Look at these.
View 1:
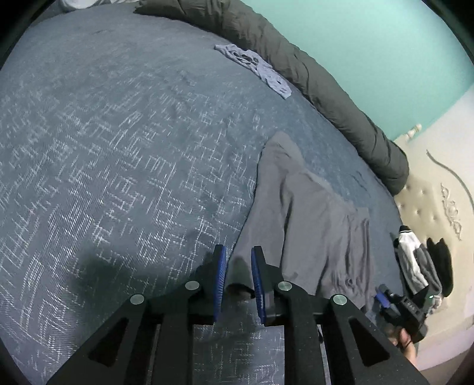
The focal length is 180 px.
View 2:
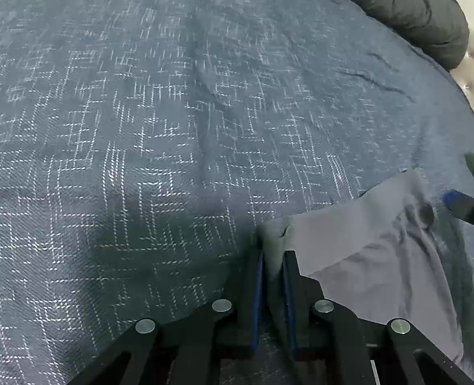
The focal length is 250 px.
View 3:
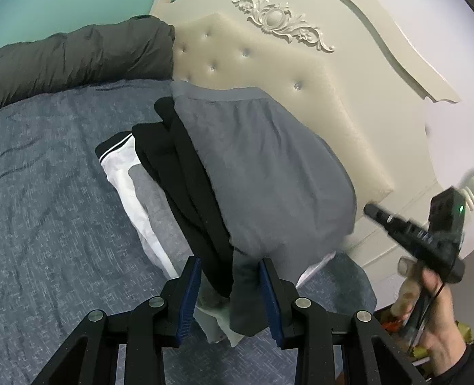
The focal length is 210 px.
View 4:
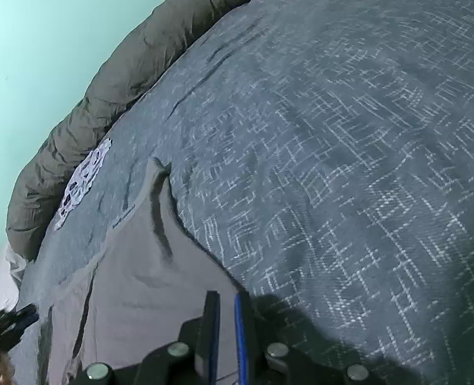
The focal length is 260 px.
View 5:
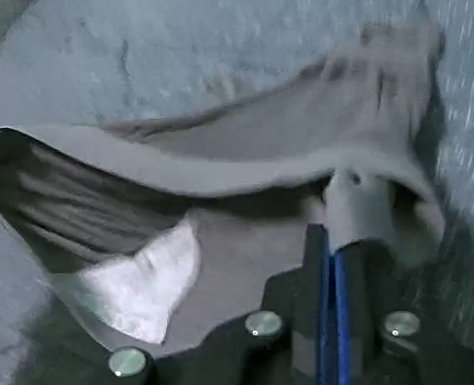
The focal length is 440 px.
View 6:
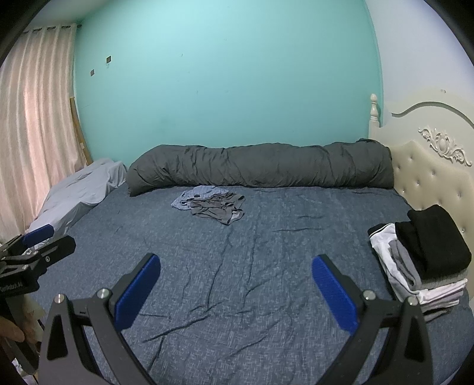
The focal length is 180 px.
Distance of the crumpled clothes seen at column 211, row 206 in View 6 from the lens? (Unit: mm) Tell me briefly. About 897 mm.
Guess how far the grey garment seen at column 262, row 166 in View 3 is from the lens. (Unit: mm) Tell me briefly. 171 mm, roughly.
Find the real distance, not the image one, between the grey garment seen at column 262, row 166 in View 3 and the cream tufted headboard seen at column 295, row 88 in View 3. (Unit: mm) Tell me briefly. Straight line: 414 mm.
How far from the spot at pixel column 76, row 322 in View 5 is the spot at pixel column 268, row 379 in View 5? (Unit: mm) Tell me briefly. About 316 mm, straight-line.
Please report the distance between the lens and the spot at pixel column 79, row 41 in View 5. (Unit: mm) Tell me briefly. I'd estimate 622 mm.
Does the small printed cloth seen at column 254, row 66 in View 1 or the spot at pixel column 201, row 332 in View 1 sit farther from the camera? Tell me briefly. The small printed cloth seen at column 254, row 66 in View 1, I'd say.
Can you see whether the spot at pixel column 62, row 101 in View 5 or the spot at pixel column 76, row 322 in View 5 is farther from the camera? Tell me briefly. The more distant is the spot at pixel column 62, row 101 in View 5.
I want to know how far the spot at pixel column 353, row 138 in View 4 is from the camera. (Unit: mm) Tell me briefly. Estimated at 137 mm.
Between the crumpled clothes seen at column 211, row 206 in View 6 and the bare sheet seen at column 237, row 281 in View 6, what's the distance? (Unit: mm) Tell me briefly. Best guess: 449 mm.
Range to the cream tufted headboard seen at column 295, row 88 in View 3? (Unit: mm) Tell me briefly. Approximately 477 mm.
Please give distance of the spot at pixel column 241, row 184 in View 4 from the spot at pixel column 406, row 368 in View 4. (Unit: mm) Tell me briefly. About 150 mm.
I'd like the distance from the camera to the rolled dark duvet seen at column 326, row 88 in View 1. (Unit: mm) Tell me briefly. Roughly 637 mm.
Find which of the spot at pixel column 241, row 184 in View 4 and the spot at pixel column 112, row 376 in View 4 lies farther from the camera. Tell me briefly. It's the spot at pixel column 241, row 184 in View 4.
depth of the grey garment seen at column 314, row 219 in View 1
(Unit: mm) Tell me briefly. Approximately 226 mm.
